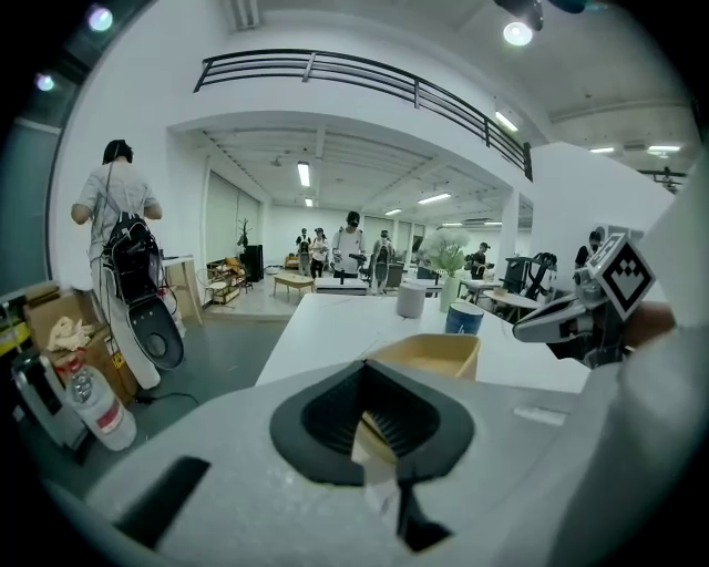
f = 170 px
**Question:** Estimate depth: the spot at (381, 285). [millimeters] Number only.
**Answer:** 4162

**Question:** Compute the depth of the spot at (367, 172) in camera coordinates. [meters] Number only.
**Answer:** 3.336

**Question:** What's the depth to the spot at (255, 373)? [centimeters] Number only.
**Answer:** 117.7

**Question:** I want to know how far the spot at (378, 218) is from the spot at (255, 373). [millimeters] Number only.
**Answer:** 4941

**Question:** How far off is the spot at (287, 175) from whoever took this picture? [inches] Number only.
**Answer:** 139.8

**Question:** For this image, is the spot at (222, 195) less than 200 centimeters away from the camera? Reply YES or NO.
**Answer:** NO

